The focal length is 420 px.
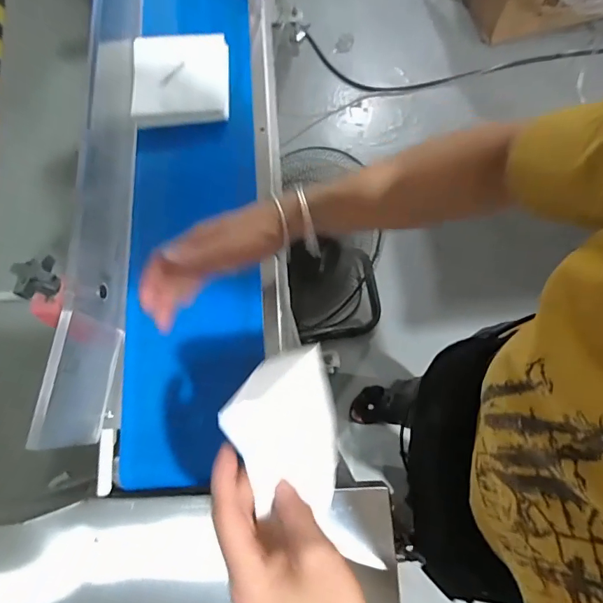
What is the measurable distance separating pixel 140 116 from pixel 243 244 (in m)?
0.29

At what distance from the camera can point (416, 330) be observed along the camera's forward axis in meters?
1.36

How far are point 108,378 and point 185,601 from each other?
781mm

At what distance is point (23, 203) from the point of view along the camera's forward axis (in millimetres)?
1448

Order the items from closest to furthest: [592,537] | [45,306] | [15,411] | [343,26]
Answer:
[592,537], [45,306], [15,411], [343,26]

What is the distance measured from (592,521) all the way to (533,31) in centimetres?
186.6

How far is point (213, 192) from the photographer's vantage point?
1.996ft

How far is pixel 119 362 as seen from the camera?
47.1cm

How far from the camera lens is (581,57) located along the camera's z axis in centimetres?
153.5

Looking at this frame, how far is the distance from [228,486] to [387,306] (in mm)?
1123

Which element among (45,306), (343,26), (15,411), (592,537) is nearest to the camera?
(592,537)

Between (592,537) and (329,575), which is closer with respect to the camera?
(592,537)

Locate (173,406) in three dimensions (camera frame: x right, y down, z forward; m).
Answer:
(-0.134, 0.110, 0.440)

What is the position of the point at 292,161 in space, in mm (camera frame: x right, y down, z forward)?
(-22, -322, 963)

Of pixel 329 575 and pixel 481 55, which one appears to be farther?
pixel 481 55

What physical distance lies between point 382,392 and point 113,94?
982 millimetres

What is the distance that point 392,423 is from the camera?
1217mm

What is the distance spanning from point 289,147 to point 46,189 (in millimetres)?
831

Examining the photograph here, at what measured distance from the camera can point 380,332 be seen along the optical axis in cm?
134.7

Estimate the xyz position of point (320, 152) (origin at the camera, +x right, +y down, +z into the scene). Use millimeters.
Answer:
(43, -344, 971)

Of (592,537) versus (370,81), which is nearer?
(592,537)

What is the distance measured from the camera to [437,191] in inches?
14.87

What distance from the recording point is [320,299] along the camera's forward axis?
131.2 cm
